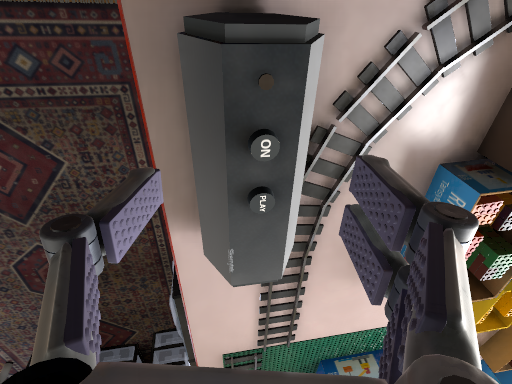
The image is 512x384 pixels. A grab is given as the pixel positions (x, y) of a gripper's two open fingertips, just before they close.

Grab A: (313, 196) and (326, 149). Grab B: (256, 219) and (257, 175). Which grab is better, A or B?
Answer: B

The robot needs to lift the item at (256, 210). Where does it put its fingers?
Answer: [[231, 218], [292, 177]]

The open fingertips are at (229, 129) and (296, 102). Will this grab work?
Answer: No

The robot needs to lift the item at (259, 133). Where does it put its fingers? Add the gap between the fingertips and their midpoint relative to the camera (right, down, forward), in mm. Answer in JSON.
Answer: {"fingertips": [[232, 157], [294, 129]], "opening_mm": 39, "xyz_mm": [4, -28, 164]}

